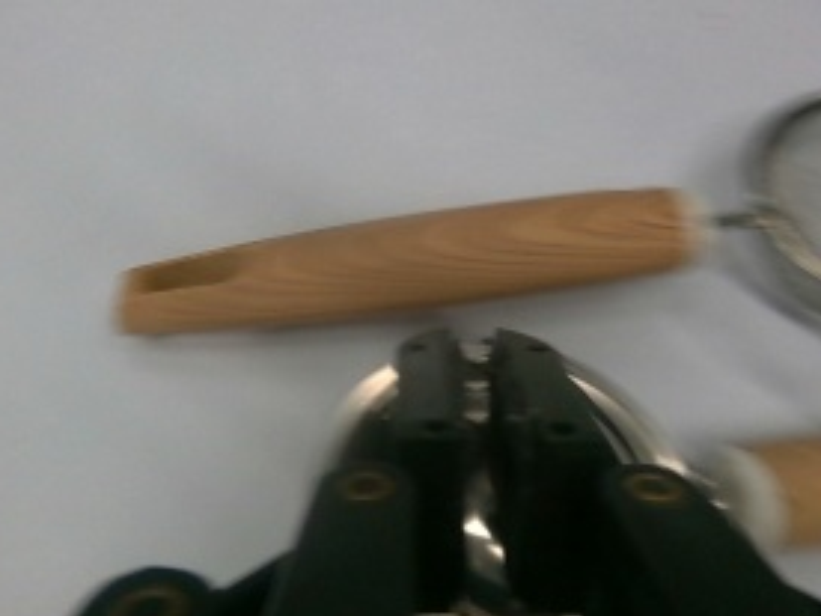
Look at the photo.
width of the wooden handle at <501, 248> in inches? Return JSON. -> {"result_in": 0.7}
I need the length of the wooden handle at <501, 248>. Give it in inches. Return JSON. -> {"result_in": 4.6}
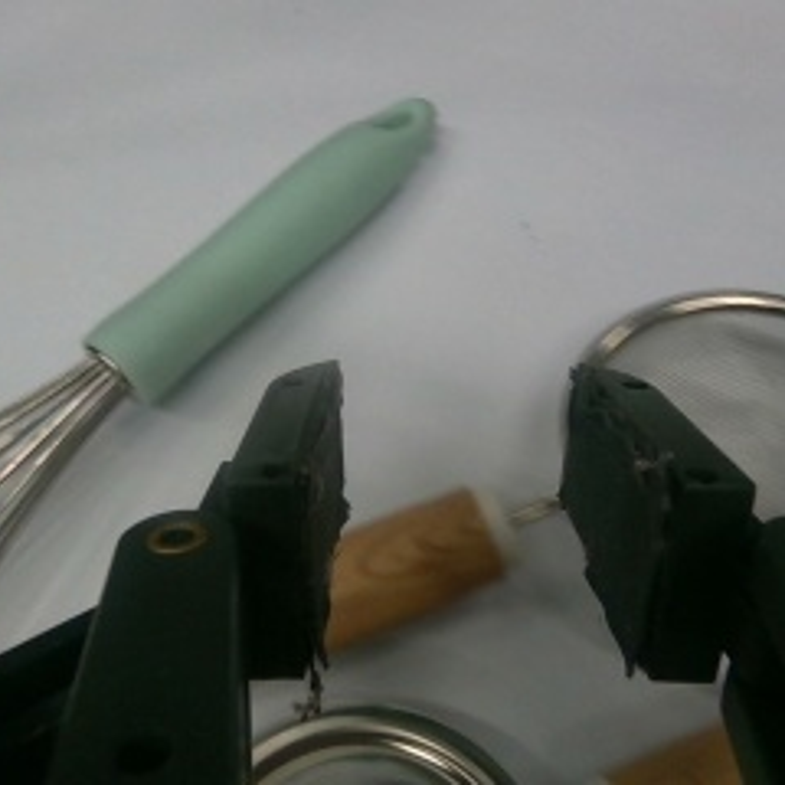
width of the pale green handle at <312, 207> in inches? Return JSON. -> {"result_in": 0.9}
